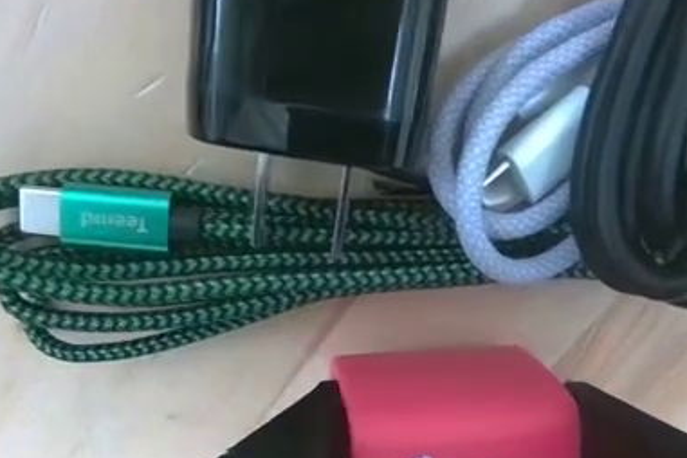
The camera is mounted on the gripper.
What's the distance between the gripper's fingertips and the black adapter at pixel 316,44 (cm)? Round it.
7

